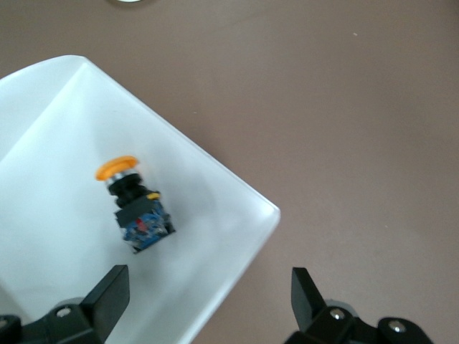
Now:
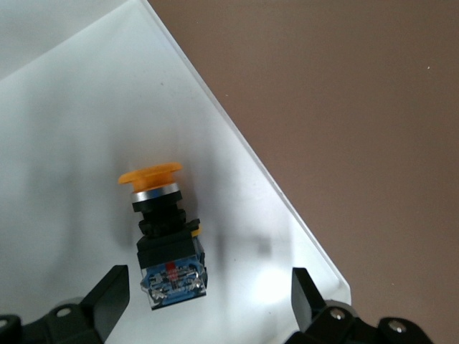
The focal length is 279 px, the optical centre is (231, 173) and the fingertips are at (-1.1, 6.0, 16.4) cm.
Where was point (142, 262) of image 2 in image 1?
[121, 223]
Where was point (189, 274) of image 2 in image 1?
[152, 223]
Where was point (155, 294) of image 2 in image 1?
[133, 244]
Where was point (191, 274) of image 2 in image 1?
[154, 223]
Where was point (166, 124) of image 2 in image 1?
[124, 135]
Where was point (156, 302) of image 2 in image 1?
[136, 249]
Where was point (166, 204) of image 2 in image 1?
[128, 183]
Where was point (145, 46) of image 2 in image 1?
[98, 92]
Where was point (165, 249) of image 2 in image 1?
[133, 211]
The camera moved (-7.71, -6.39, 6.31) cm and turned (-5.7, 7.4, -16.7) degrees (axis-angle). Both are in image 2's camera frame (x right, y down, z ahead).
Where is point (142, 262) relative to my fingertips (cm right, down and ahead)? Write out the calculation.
Same point in image 1: (121, 223)
Lens distortion: small
Without the rotation = (121, 223) rotated by (5.7, -7.4, 16.7) degrees = (72, 157)
Shift in y = 157 − 262 = -105 px
Pixels from centre = 157 − 173 = -16 px
Depth = (focal length × move down − pixels from centre × move ahead) / shift = (279 × (-6.39) − (-16) × 6.31) / (-105) = (-1782.81 − (-100.96)) / (-105) = -1681.85 / (-105) = 16.0 cm
Right of the camera = (x − centre x) × depth / focal length = (142 − 231) × 16.0 / 279 = -5.1 cm
Down from the camera = (y − centre y) × depth / focal length = (262 − 173) × 16.0 / 279 = 5.1 cm
Offset = (right, down, depth) − fingertips = (-5.1, 5.1, 16.0) − (-1.1, 6.0, 16.4) = (-4.0, -0.9, -0.4) cm
Between the fingers? maybe
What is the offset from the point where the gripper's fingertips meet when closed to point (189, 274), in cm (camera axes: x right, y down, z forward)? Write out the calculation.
Same point in image 1: (152, 223)
Lens distortion: small
Without the rotation = (152, 223) rotated by (5.7, -7.4, 16.7) degrees = (105, 166)
Shift in y = 166 − 274 = -108 px
Pixels from centre = 166 − 173 = -7 px
Depth = (focal length × move down − pixels from centre × move ahead) / shift = (279 × (-6.39) − (-7) × 6.31) / (-108) = (-1782.81 − (-44.17)) / (-108) = -1738.64 / (-108) = 16.1 cm
Right of the camera = (x − centre x) × depth / focal length = (189 − 231) × 16.1 / 279 = -2.4 cm
Down from the camera = (y − centre y) × depth / focal length = (274 − 173) × 16.1 / 279 = 5.8 cm
Offset = (right, down, depth) − fingertips = (-2.4, 5.8, 16.1) − (-1.1, 6.0, 16.4) = (-1.3, -0.2, -0.3) cm
Between the fingers? yes
